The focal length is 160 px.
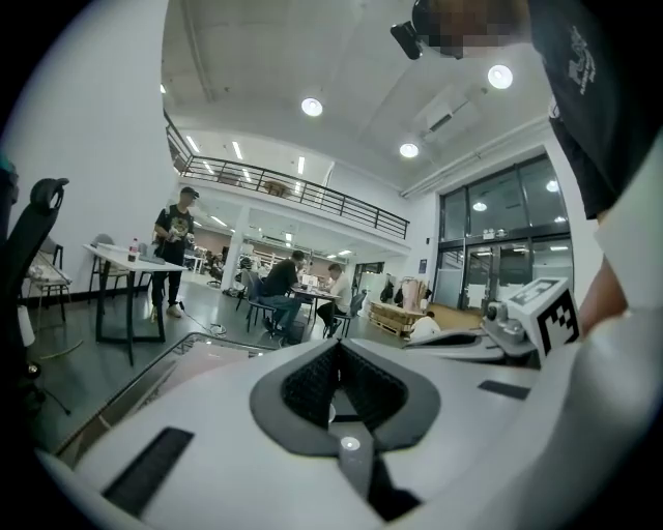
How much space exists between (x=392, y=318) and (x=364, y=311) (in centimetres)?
206.4

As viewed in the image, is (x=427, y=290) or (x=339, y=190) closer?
(x=427, y=290)

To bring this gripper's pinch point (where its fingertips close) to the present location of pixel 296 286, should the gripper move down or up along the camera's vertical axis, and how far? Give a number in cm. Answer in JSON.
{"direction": "down", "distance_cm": 24.2}

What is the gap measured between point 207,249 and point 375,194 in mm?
7284

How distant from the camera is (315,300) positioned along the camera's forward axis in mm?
3100

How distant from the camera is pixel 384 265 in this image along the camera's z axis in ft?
20.60

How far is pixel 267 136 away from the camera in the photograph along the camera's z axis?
3.85m

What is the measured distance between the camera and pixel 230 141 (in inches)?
177.00

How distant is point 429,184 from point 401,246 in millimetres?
2326

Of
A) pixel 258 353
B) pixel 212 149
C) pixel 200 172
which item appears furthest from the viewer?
pixel 212 149

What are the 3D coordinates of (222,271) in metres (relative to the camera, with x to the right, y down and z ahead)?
(-3.744, 0.230, 4.614)

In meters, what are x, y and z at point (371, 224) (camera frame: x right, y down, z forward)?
(1.246, -1.359, 5.037)

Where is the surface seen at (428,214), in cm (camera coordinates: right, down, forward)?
(312.7, -166.4, 460.8)

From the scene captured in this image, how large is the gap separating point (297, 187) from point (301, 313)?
3.80 meters

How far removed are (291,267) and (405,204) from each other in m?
5.32

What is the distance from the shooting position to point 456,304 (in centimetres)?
341.4

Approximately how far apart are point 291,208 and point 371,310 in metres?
3.60

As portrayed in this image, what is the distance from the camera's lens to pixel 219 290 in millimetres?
3530

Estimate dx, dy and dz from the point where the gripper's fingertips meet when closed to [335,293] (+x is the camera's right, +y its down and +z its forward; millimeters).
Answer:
(11, 367, 2158)

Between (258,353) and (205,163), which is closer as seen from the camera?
(258,353)

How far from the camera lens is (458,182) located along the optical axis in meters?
3.60

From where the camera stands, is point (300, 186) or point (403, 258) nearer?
point (300, 186)

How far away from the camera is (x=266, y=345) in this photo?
1684 millimetres

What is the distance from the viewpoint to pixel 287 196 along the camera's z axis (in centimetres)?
457.1

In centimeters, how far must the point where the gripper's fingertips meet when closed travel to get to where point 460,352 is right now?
12.6

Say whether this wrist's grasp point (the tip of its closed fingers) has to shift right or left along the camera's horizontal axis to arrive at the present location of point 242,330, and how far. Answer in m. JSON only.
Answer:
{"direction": "left", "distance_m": 1.224}

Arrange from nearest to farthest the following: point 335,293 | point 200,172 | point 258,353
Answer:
point 258,353
point 335,293
point 200,172
